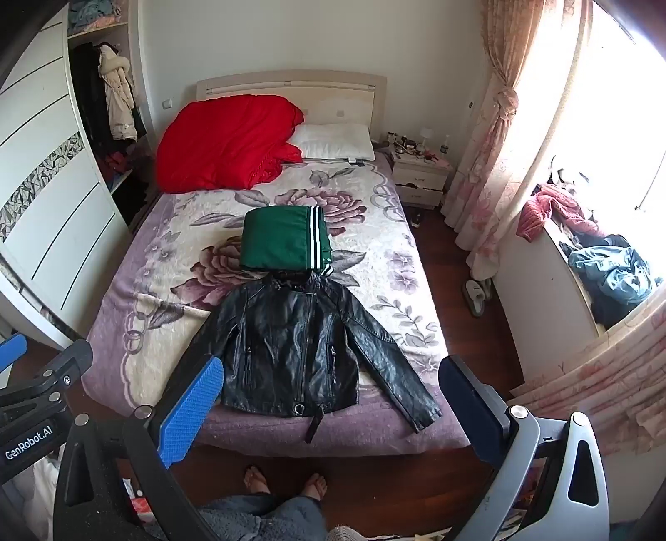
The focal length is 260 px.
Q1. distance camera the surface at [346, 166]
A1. 1.539 metres

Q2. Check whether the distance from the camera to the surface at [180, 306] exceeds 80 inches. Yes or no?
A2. no

